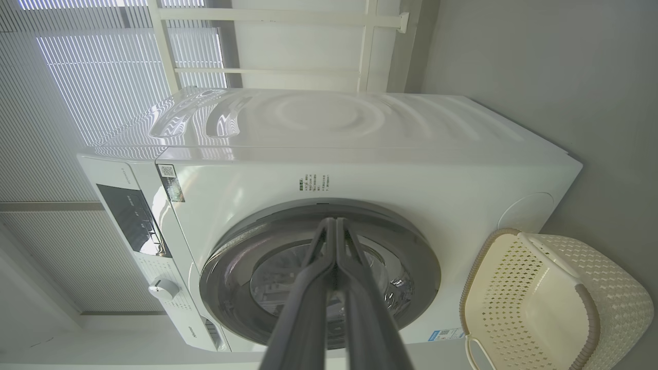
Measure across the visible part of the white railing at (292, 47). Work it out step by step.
Actual size ≈ 84.8 cm
Endpoints: (158, 47), (371, 47)
Size in pixels = 371 − 158 = 213 px
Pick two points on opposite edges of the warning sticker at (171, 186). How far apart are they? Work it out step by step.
Actual size ≈ 6.0 cm
Endpoints: (164, 164), (177, 201)
Size in pixels = √((177 − 164)² + (201 − 164)²) = 39 px
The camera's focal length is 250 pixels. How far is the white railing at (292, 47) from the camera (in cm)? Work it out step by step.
Distance = focal length × actual size / size in pixels = 250 × 84.8 / 213 = 99.5 cm
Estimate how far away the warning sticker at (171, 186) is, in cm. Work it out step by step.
Distance = focal length × actual size / size in pixels = 250 × 6.0 / 39 = 38.5 cm
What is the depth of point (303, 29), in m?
0.985
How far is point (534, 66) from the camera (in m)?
0.508
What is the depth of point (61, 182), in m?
1.301
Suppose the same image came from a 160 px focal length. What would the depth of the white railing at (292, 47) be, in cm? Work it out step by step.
Distance = focal length × actual size / size in pixels = 160 × 84.8 / 213 = 63.7 cm
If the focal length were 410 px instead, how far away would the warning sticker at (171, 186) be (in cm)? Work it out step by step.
Distance = focal length × actual size / size in pixels = 410 × 6.0 / 39 = 63.1 cm
